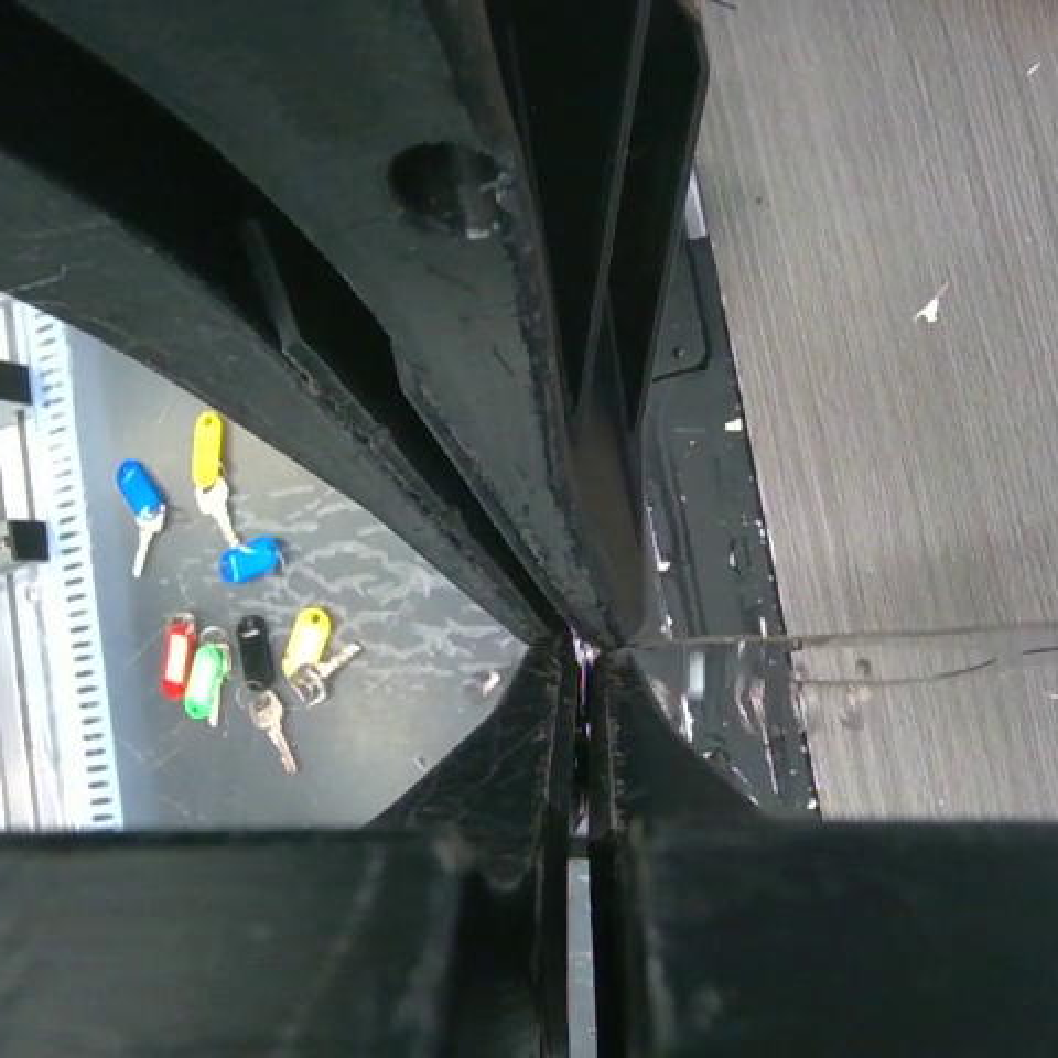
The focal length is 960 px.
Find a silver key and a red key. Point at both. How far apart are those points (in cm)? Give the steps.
Silver key: pixel (210, 497), depth ≈ 61.6 cm
Red key: pixel (179, 644), depth ≈ 61.7 cm
Gap in the image plane ≈ 9.8 cm
Depth gap = 61.7 − 61.6 = 0.1 cm
Distance = √(gap in the image plane² + depth gap²) = √(9.8² + 0.1²) = 9.8 cm
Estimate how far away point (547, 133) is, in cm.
9.3
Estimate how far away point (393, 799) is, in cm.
56.1
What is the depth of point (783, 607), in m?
0.48
